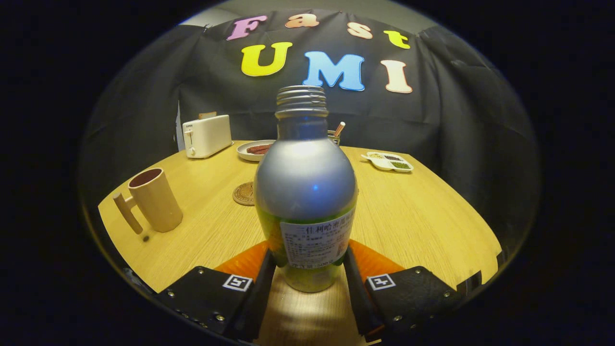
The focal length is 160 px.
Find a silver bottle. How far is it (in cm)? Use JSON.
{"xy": [306, 191], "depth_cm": 7.2}
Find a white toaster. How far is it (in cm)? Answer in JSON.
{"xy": [205, 131], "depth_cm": 45.7}
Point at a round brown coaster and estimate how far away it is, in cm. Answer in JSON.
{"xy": [244, 191], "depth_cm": 31.5}
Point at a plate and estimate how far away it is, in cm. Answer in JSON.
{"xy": [248, 156], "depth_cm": 45.8}
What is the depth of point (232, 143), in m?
0.650
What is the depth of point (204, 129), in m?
0.450
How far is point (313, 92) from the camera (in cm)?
7.3
